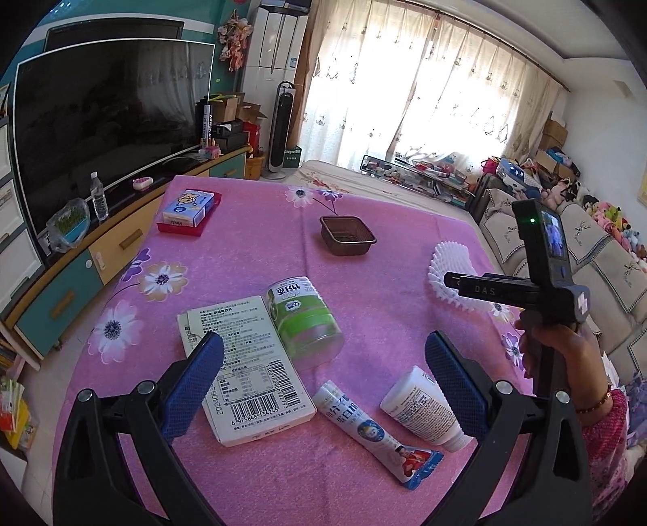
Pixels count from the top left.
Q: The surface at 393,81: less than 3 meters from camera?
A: Yep.
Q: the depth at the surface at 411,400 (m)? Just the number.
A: 0.159
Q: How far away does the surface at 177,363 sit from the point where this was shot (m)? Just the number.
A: 0.078
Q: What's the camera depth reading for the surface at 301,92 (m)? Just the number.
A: 2.177
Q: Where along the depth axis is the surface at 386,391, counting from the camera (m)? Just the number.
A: 0.204
